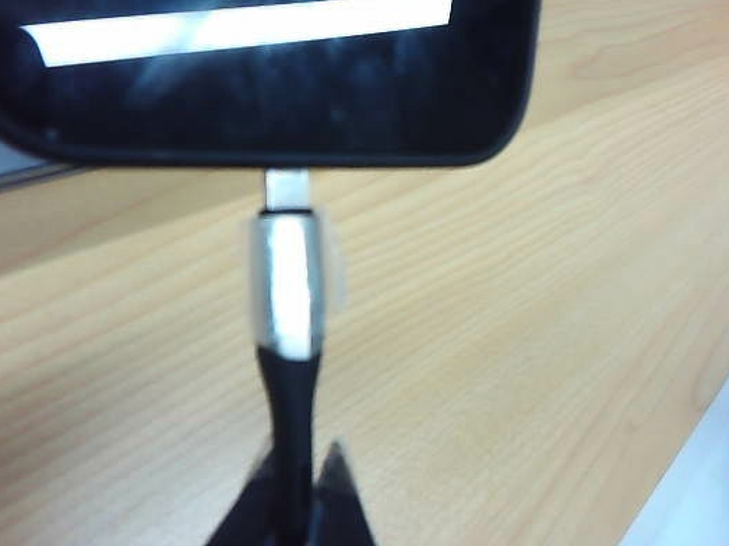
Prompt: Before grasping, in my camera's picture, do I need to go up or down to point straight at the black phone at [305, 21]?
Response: up

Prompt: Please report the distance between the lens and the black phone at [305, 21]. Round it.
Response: 0.07 meters

